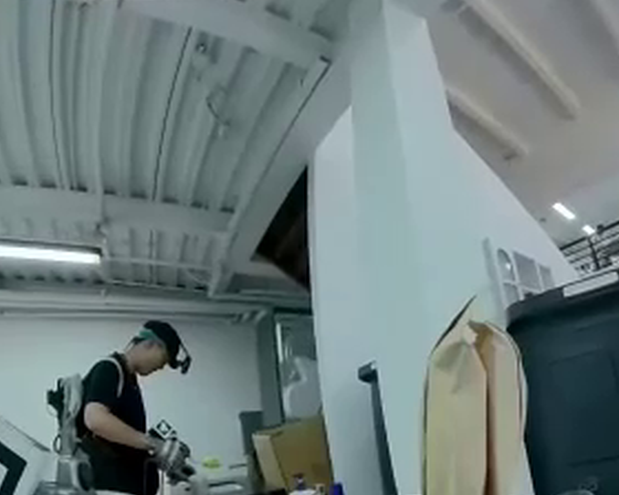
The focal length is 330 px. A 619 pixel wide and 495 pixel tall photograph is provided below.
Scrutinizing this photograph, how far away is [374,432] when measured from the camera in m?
1.267

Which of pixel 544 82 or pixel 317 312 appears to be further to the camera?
pixel 544 82

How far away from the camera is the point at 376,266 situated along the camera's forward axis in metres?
0.821

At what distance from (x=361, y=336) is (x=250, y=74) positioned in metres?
1.579

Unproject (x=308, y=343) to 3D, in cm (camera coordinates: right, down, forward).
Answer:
(-3.2, 69.9, 251.1)

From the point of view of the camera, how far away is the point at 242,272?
3648mm

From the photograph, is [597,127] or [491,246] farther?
[597,127]

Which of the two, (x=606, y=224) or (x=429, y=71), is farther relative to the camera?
(x=606, y=224)

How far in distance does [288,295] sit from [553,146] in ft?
17.203

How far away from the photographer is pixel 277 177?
7.883 feet

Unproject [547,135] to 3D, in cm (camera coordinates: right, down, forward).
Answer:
(400.1, -231.3, 510.3)

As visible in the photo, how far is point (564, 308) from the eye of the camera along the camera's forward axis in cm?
61.1

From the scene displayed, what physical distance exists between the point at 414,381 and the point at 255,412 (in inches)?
142.83

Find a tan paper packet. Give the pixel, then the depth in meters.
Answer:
(471, 434), 0.065 meters

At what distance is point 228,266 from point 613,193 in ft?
19.661

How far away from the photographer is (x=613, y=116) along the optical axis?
161.61 inches

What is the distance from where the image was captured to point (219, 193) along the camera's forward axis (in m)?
2.949

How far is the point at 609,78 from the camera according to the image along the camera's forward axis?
380.0 cm
